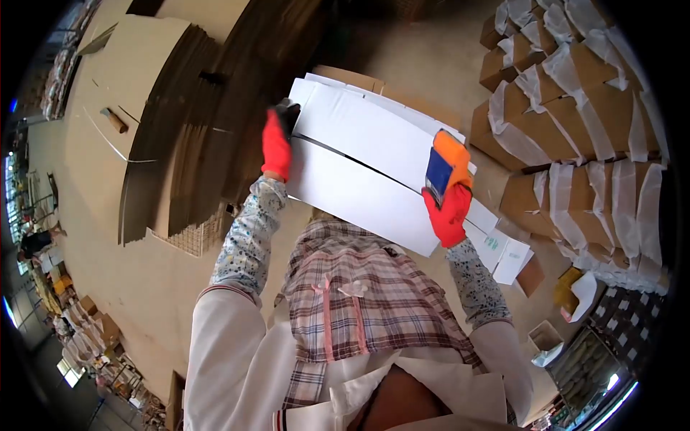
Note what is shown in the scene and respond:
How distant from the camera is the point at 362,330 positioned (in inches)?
8.61

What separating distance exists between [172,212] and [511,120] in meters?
1.446

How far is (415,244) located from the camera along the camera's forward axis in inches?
18.89

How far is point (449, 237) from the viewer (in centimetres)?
41.1

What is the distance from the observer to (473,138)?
113.0cm

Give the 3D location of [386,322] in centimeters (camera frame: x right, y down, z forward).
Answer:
(5.7, 11.9, 23.4)

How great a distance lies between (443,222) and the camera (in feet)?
1.312

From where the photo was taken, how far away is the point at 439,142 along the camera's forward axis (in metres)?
0.327

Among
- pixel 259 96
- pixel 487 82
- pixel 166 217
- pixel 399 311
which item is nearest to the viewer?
pixel 399 311

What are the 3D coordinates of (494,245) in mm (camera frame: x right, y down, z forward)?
(958, 151, 1098)

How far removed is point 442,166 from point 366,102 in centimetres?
20.4

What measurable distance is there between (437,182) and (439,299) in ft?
0.663

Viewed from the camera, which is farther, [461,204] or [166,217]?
[166,217]

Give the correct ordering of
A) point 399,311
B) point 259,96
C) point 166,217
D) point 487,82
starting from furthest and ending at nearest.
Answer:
1. point 487,82
2. point 259,96
3. point 166,217
4. point 399,311

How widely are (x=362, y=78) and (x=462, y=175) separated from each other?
0.680 meters

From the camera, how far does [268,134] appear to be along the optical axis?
37.2 cm

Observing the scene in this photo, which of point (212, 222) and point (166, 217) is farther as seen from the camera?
point (212, 222)

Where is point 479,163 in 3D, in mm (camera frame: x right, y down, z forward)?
(955, -382, 1236)

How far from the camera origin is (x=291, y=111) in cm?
41.7

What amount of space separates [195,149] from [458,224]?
75.4 cm

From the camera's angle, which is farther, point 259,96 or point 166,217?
point 259,96

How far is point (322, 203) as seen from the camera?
1.572 feet

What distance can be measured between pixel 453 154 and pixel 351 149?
0.198m
